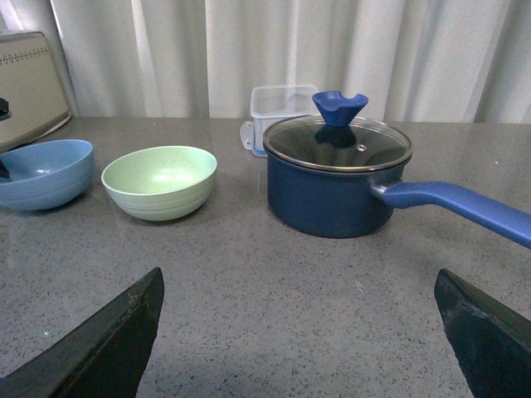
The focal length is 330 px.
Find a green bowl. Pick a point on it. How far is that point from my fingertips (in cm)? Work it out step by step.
Where the fingertips would meet: at (291, 277), depth ~ 10.0 cm
Green bowl: at (159, 183), depth ~ 45.3 cm
Forward = object depth - fingertip depth = 45.3 - 10.0 = 35.3 cm
Right of the fingertips ~ -15.3 cm
Down from the fingertips ~ -4.9 cm
Total distance = sqrt(forward**2 + right**2 + down**2) = sqrt(35.3**2 + (-15.3)**2 + (-4.9)**2) = 38.8 cm
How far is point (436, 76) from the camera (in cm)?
68.7
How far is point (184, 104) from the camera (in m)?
0.754
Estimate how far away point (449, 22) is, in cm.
63.2
